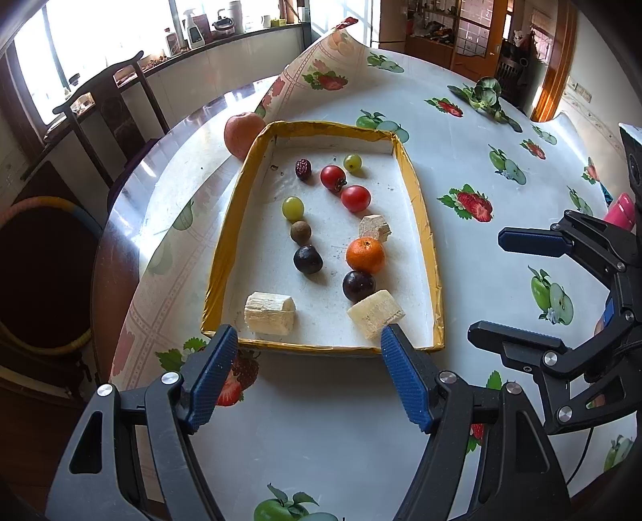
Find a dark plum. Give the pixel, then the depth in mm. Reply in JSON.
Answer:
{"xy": [358, 285], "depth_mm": 200}

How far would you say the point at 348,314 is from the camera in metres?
0.190

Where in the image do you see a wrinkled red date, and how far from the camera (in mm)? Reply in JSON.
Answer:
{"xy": [303, 168], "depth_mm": 290}

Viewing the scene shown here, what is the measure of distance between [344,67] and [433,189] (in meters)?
0.361

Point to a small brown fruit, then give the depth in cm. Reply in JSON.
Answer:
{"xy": [300, 231], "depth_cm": 23.6}

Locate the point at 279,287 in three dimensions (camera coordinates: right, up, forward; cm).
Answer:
(-2.7, -2.3, 22.7)

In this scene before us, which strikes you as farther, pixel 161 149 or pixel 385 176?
pixel 161 149

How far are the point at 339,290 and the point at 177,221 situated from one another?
17.9cm

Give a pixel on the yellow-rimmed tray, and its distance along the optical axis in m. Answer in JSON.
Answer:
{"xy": [425, 225], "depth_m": 0.217}

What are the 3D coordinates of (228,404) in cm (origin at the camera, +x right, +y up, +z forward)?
(-7.0, -12.3, 18.1)

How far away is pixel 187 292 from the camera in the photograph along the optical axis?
224mm

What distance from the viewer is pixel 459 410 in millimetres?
55

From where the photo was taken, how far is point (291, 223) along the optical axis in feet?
0.871

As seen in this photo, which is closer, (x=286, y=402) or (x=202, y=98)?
(x=286, y=402)

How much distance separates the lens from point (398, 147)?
29.2cm

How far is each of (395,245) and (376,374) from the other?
0.130m

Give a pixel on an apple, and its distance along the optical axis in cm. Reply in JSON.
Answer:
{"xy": [243, 134], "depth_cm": 30.7}

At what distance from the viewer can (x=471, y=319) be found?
0.198 metres

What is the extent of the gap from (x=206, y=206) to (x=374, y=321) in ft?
0.772

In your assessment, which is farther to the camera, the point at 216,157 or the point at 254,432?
the point at 216,157

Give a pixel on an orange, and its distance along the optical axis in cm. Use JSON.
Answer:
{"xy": [365, 255], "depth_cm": 20.6}

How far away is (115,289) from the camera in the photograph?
273 mm

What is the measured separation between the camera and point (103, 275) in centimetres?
28.7
